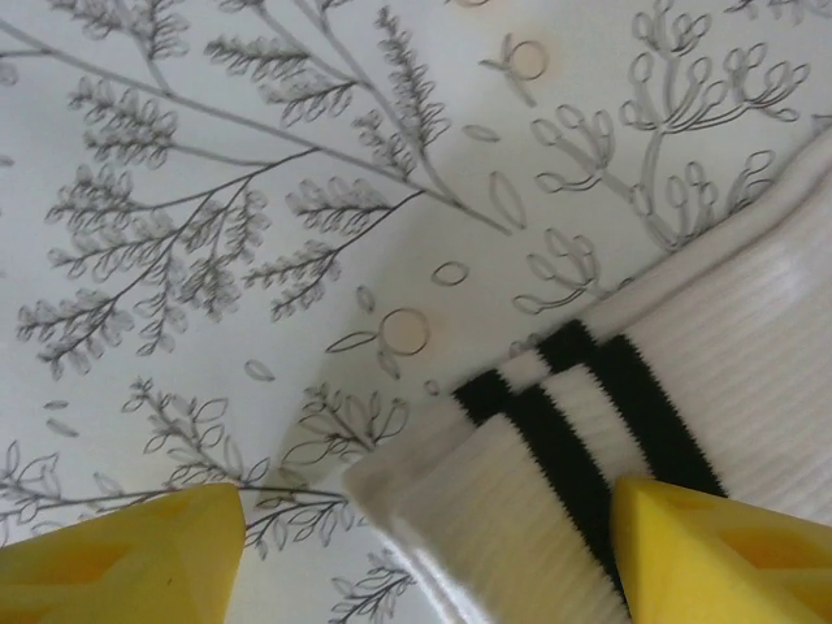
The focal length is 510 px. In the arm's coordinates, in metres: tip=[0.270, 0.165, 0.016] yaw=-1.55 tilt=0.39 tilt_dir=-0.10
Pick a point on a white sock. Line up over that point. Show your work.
White sock: pixel (709, 397)
Going straight down, the gripper lands at: (426, 505)
Error right in the picture: about 0.053 m
Error up in the picture: about 0.019 m
Picture right, in the arm's axes = (cos(yaw), sin(yaw)) = (cos(-1.55), sin(-1.55)) = (0.021, -1.000)
Picture up, in the arm's axes = (-sin(yaw), cos(yaw)) = (1.000, 0.021)
Move = error right * picture right + error up * picture up = 0.053 * (0.021, -1.000) + 0.019 * (1.000, 0.021) = (0.020, -0.053) m
Target = tip + move = (0.270, 0.165) + (0.020, -0.053) = (0.290, 0.112) m
Distance to move = sqrt(0.020^2 + (-0.053)^2) = 0.057 m
Lined up to begin with (within 0.02 m)? 0.057 >= 0.02, so no
